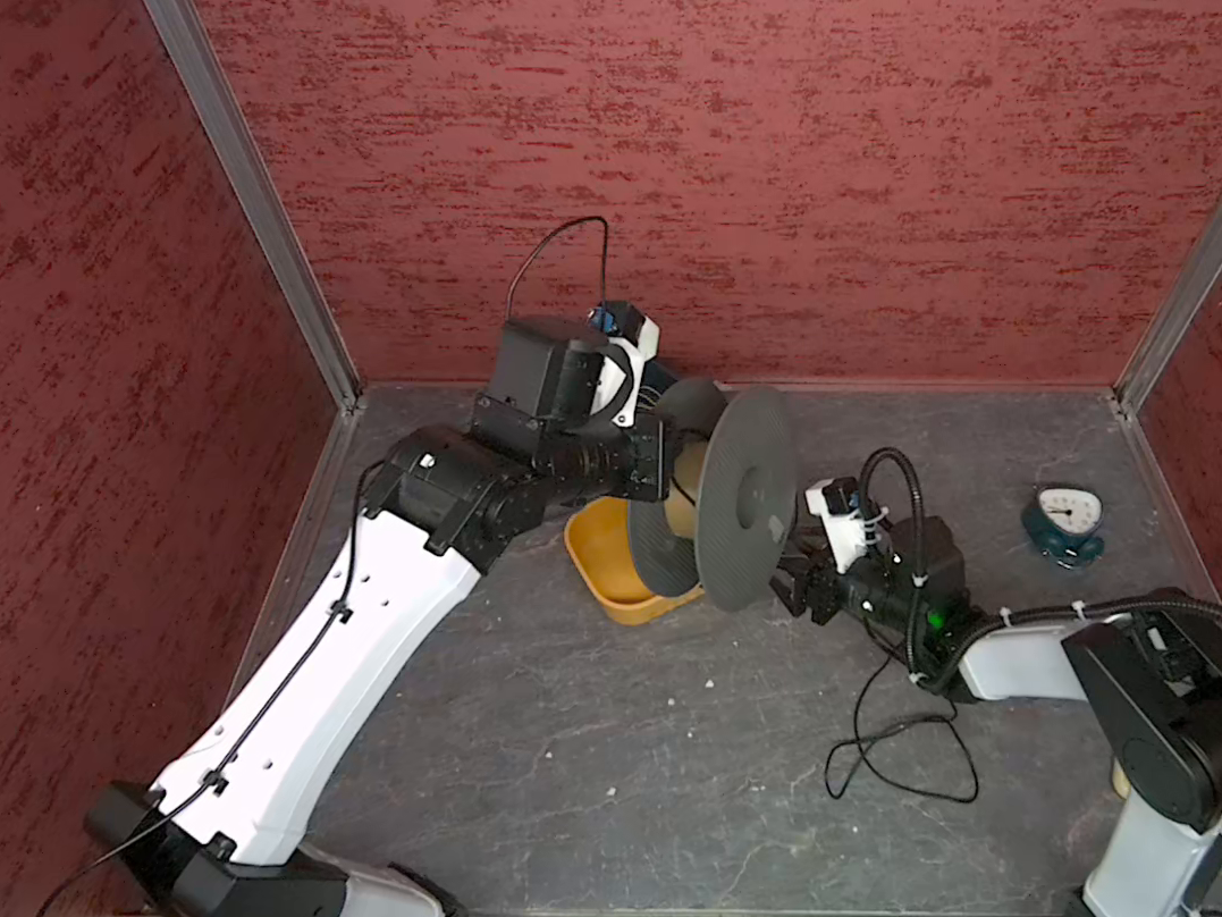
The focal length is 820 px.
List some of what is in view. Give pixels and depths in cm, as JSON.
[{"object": "teal kitchen scale", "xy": [1063, 521], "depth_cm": 104.1}]
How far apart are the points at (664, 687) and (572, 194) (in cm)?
60.4
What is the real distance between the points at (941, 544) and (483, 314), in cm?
73.8
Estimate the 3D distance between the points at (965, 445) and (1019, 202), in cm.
34.4
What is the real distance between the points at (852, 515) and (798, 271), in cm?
41.9
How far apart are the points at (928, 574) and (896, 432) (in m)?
0.501
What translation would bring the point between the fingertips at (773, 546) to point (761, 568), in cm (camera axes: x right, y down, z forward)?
-1.5, 2.1, -3.0
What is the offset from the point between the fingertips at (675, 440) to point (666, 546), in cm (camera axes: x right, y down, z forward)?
-0.8, 9.2, 0.6
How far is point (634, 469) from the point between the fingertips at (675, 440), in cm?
10.1
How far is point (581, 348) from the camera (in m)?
0.511
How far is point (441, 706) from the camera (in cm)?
93.0
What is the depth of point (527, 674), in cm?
95.4
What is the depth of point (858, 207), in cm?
102.4
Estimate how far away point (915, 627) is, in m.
0.755
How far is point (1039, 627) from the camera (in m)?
0.628
